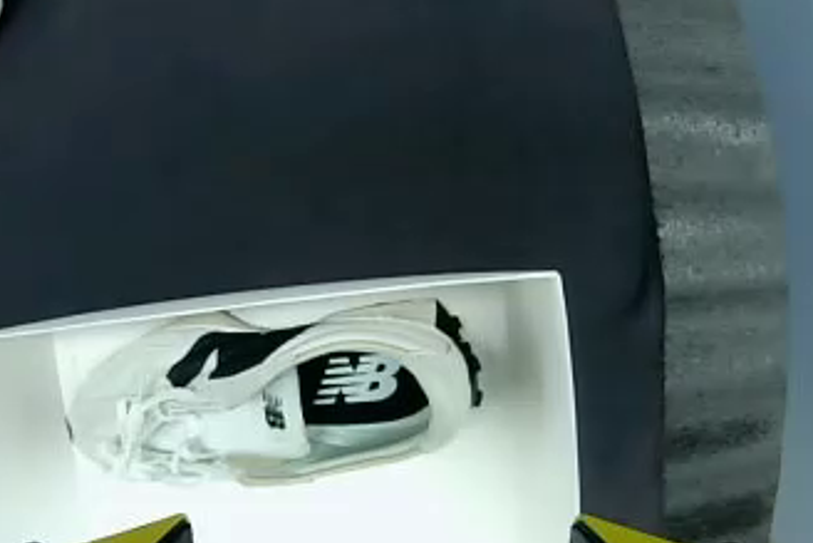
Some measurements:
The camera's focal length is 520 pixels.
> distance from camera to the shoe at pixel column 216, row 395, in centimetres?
About 29.2 centimetres from the camera.
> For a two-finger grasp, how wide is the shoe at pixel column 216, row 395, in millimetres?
Around 87 millimetres across.
